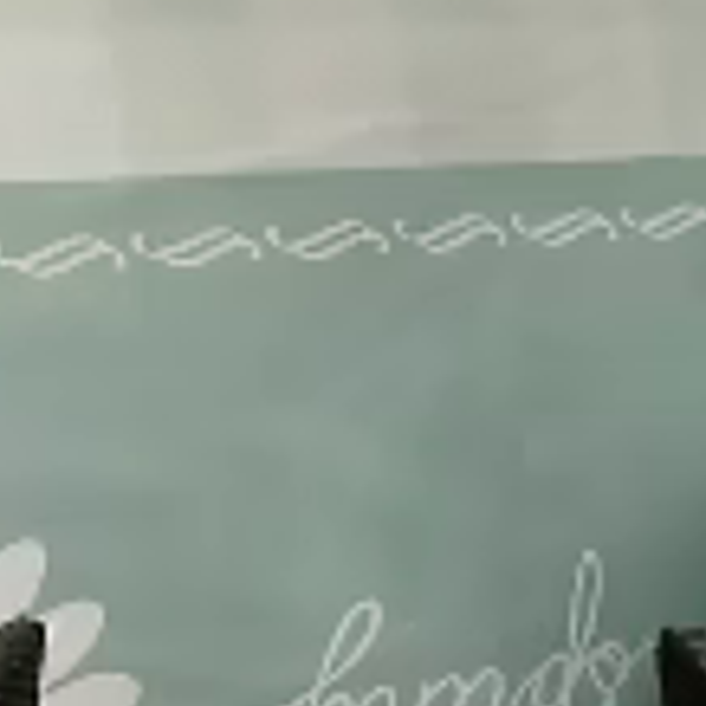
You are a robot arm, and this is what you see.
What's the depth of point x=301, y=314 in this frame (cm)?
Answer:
38.8
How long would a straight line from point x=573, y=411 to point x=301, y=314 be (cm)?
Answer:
7.8
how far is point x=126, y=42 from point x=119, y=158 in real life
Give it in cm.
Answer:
3.0
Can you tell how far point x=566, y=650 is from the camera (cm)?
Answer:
39.5
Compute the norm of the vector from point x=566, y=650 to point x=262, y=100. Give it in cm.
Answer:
16.0
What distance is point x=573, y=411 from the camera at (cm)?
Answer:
41.0
